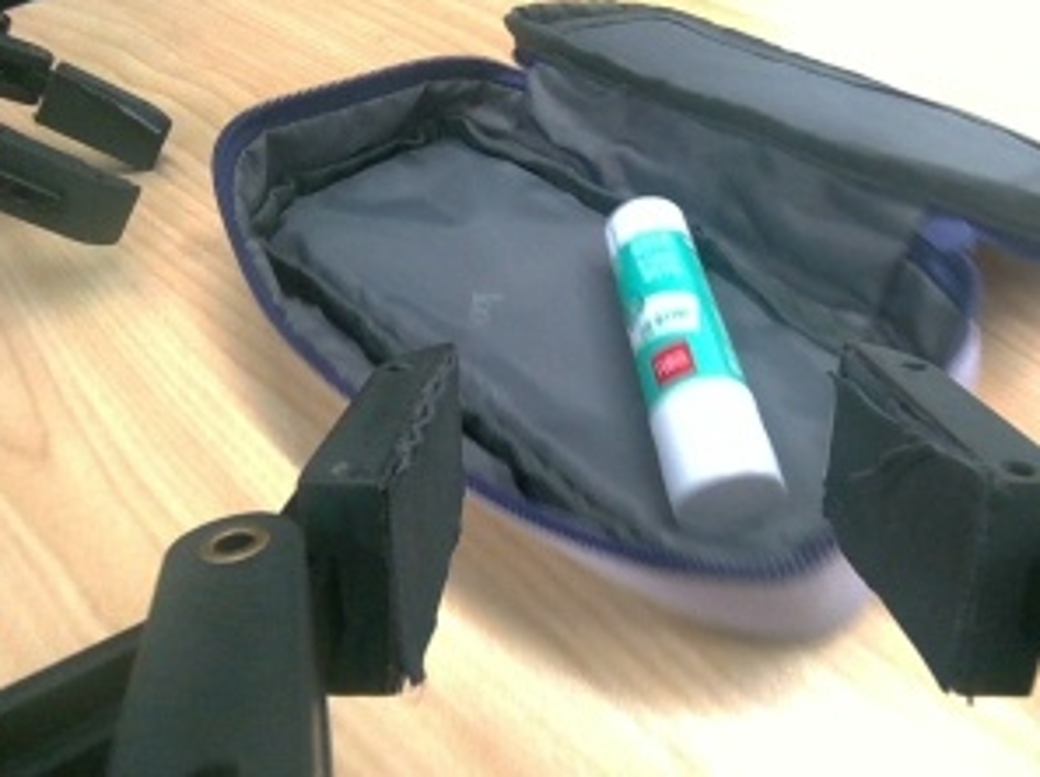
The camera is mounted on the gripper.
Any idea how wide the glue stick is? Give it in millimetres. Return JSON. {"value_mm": 24}
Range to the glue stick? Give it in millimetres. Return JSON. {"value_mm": 167}
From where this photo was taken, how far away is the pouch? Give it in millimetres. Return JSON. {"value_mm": 265}
